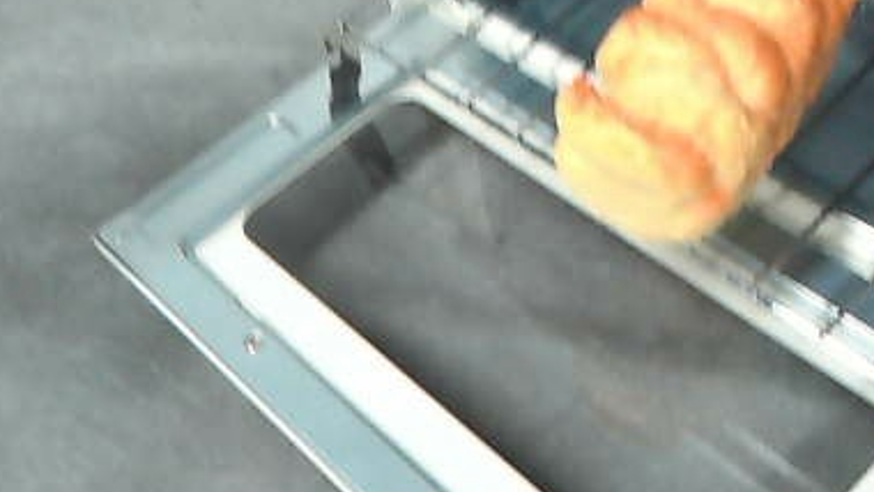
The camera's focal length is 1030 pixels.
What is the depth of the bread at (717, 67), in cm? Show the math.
True size ≈ 5.7 cm
Endpoints: (637, 5), (795, 127)
Size in the image = √((795 - 637)² + (127 - 5)²) = 200 px
Distance from the camera = focal length · true size / size in the image = 1030 · 5.7 / 200 = 29.4 cm
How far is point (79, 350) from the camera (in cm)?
41.2
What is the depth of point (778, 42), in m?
0.286
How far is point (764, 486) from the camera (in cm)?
34.1
